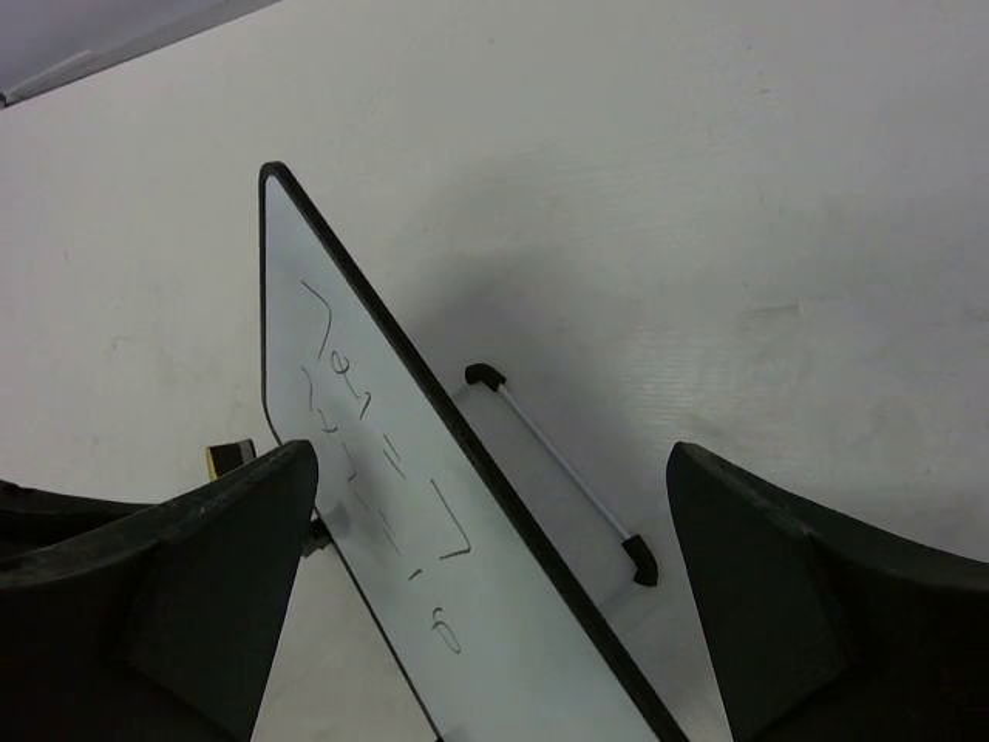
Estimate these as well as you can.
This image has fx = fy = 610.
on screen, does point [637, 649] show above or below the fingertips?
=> below
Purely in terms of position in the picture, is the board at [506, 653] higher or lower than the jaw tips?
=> lower
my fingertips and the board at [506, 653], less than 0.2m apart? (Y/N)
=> Y
